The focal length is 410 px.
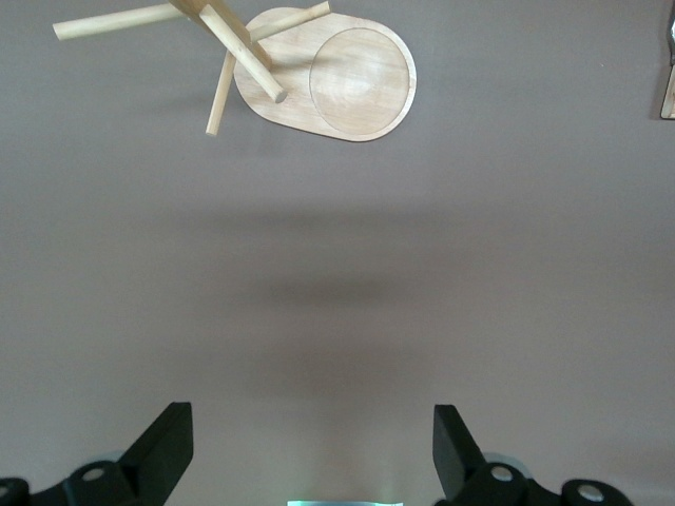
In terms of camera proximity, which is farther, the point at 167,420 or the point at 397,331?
the point at 397,331

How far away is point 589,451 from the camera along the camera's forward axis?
651mm

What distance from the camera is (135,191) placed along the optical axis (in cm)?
52.2

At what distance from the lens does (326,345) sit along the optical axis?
0.59 metres

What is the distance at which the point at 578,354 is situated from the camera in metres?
0.60

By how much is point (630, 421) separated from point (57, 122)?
91.4 centimetres

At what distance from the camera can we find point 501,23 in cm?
47.0

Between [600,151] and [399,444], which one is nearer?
[600,151]

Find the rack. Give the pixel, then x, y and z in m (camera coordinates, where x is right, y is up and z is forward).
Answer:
[348,83], at (0.009, 0.207, 0.485)

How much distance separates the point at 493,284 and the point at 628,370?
26.1 centimetres

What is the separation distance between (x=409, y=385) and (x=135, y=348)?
40.5 centimetres

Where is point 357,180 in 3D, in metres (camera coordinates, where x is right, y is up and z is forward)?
(0.021, 0.098, 0.521)

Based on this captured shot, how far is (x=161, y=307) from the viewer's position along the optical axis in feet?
1.87

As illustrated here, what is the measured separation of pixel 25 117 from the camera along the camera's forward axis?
49.4 centimetres

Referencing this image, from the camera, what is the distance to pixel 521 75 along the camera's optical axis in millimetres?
487

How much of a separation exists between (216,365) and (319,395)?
15.8 centimetres

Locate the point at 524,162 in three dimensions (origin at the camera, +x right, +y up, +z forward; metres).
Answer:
(0.234, 0.120, 0.517)
